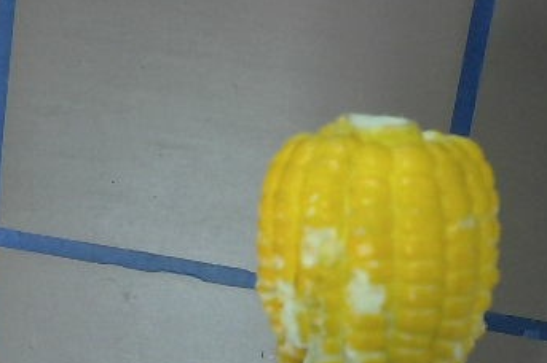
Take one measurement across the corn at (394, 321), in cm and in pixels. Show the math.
Physical size ≈ 4.2 cm
Endpoints: (271, 318), (483, 324)
Apparent size = sqrt((483 - 271)^2 + (324 - 318)^2) = 212 px
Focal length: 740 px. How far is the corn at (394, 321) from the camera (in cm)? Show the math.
Depth = focal length * physical size / apparent size = 740 * 4.2 / 212 = 14.7 cm
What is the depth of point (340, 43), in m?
0.367
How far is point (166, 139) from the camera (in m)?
0.379
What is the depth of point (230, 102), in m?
0.374
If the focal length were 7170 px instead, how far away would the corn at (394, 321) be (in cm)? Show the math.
Depth = focal length * physical size / apparent size = 7170 * 4.2 / 212 = 142.0 cm
